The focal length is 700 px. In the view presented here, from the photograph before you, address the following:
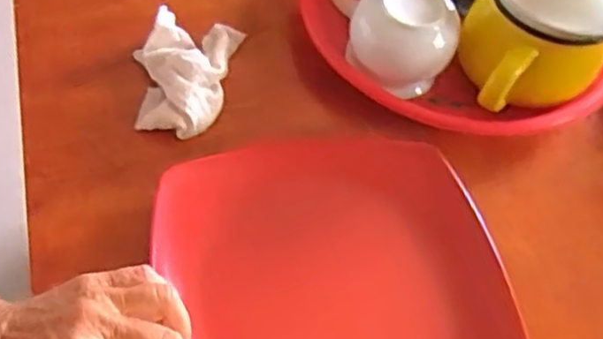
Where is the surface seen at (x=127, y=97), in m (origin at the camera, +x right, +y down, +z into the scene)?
(-0.128, -0.053, 0.501)

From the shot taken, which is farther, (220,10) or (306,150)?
(220,10)

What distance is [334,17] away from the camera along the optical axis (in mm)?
559

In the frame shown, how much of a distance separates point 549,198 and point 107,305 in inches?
11.79

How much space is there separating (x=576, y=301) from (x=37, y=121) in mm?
370

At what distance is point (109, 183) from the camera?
1.522 feet

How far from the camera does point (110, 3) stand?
55.3 cm

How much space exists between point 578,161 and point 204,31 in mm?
281

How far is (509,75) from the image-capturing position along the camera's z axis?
487 millimetres

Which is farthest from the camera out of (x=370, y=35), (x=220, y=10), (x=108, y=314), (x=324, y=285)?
(x=220, y=10)

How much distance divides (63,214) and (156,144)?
0.08 metres

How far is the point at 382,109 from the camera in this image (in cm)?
51.2

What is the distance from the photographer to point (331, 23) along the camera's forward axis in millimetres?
554

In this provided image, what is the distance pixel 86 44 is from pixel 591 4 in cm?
35.3

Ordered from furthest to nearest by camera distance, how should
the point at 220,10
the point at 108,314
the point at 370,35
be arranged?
1. the point at 220,10
2. the point at 370,35
3. the point at 108,314

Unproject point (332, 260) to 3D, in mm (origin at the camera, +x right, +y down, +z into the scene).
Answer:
(17, 57, 457)

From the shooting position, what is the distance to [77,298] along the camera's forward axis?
35.3cm

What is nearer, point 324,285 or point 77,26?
point 324,285

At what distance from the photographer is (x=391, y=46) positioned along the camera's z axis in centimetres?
49.6

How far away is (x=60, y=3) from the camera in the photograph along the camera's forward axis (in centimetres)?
54.4

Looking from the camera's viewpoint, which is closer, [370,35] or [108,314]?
[108,314]

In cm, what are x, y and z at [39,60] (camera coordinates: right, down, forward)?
(-20.1, -8.4, 51.2)

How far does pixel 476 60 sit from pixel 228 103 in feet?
0.59
